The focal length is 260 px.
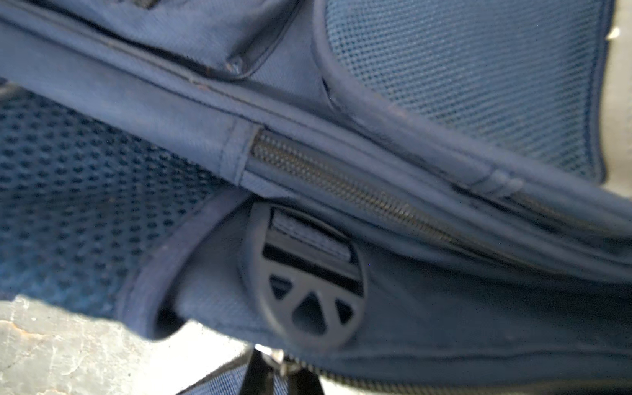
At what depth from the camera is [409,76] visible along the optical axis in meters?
0.087

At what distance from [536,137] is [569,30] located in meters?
0.038

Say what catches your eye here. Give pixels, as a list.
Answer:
- round black plastic buckle (307, 280)

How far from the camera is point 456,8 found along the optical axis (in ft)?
0.313

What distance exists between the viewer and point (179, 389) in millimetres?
159

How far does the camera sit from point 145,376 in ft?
0.525

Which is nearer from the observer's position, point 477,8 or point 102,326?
point 477,8

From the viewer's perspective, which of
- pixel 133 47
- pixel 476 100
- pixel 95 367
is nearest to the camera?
pixel 133 47

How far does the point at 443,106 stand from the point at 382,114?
22mm

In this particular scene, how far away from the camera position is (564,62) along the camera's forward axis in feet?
0.312

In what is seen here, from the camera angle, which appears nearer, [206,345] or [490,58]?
[490,58]

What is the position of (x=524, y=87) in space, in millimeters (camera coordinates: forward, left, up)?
(93, -66, 34)

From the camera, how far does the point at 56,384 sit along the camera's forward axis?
158 mm

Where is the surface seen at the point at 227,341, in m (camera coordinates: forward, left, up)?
(0.164, 0.059, -0.088)

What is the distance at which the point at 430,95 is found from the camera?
87 millimetres

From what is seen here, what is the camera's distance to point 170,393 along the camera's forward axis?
6.23 inches

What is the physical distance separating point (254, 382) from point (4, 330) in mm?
244
